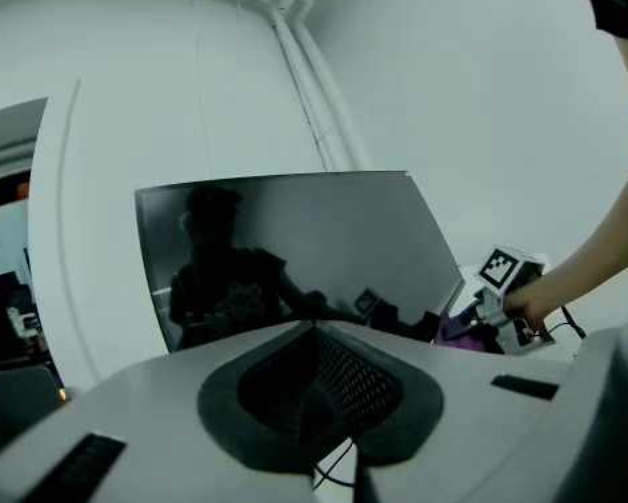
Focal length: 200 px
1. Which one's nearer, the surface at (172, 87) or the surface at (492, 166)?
The surface at (172, 87)
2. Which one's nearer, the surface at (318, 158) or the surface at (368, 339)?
The surface at (368, 339)
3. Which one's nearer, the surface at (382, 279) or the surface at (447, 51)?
The surface at (382, 279)
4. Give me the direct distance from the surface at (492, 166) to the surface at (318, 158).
32.5 in
